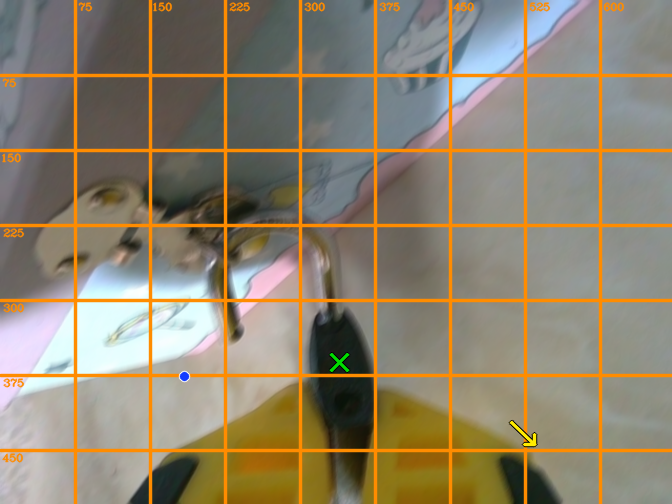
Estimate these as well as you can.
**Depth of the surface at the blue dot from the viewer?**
16.1 cm.

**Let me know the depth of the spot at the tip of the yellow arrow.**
8.4 cm.

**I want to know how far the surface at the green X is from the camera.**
8.0 cm.

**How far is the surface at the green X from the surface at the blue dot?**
10.4 cm.

